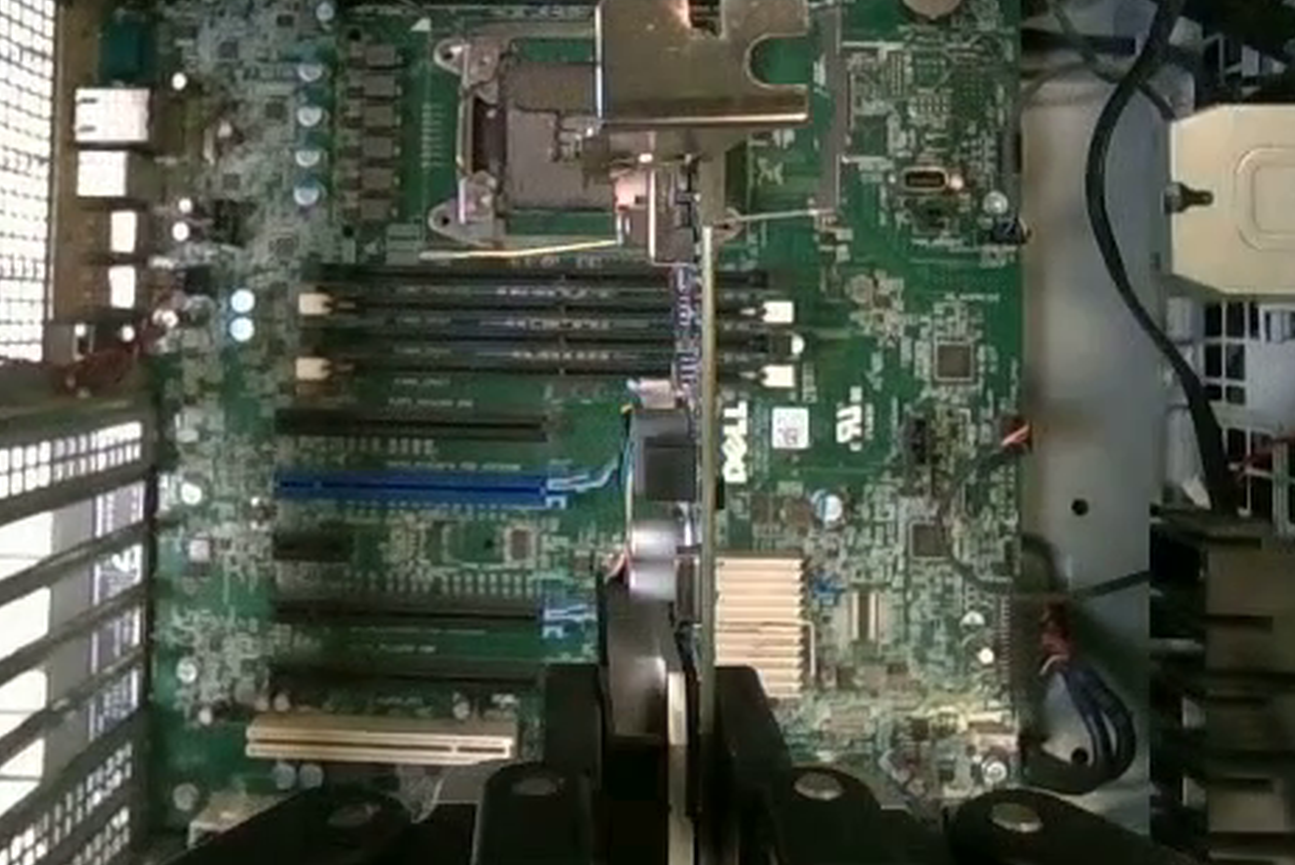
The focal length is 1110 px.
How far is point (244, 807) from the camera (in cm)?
35.8
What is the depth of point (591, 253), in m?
0.362
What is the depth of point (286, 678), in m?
0.360
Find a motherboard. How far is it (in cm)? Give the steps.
Location: (420, 298)
Edge pixels: (151, 355), (1018, 323)
Apparent size = sqrt((1018 - 151)^2 + (355 - 323)^2) = 868 px
Physical size ≈ 28.6 cm
Distance = focal length * physical size / apparent size = 1110 * 28.6 / 868 = 36.6 cm
